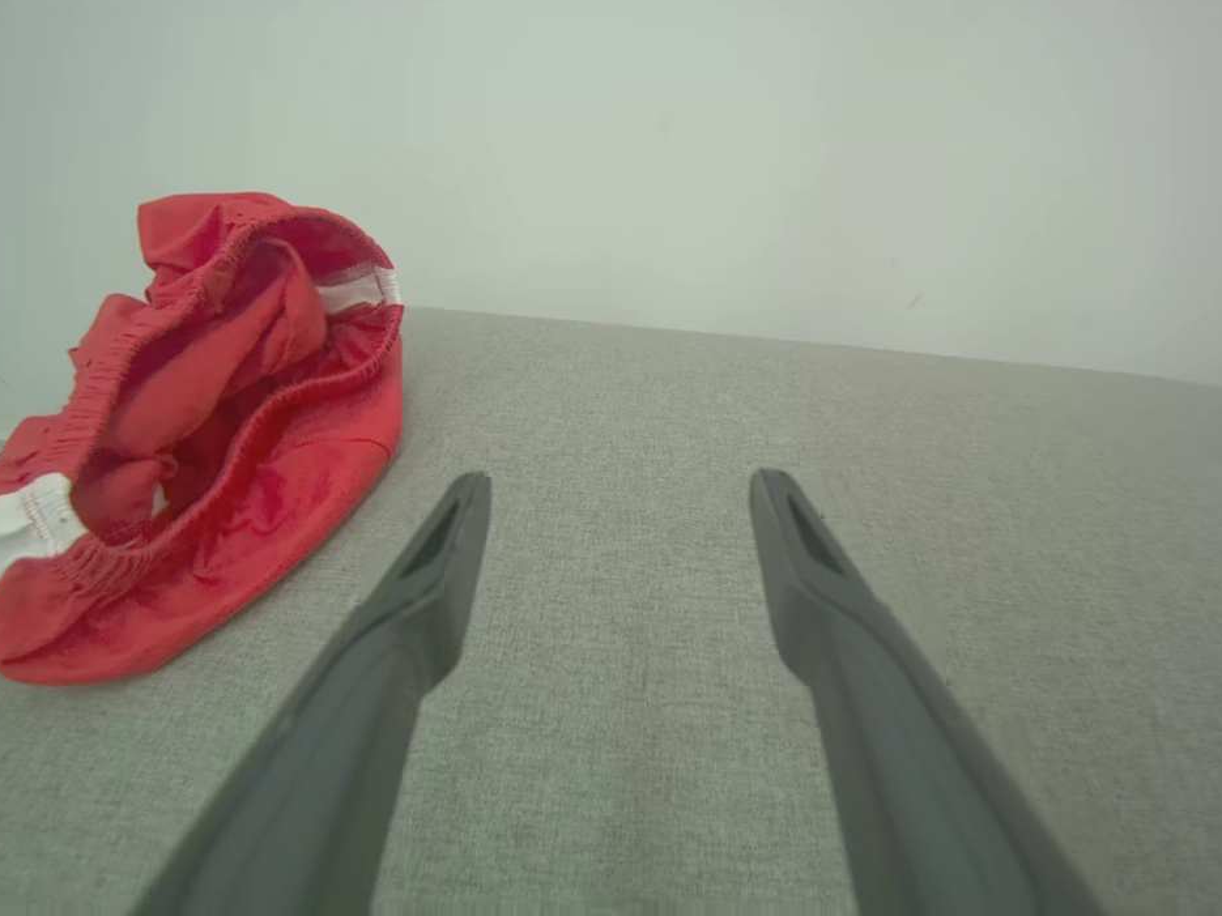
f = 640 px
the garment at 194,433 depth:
24.7 cm
